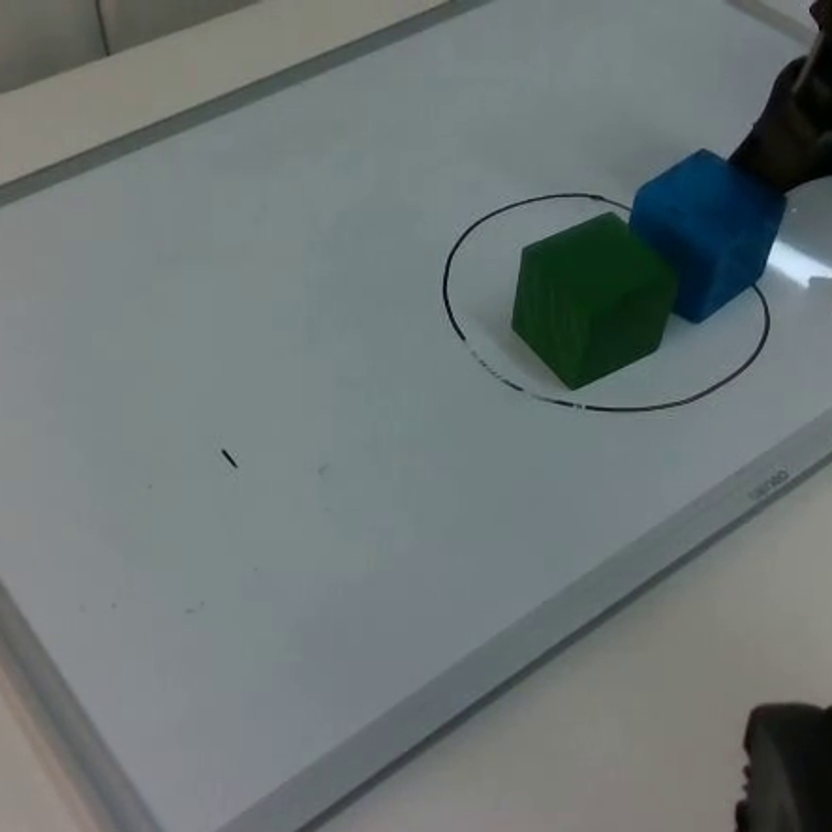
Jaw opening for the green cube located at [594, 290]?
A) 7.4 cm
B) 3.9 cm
A
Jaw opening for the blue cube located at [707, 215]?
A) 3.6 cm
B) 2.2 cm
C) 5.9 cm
C
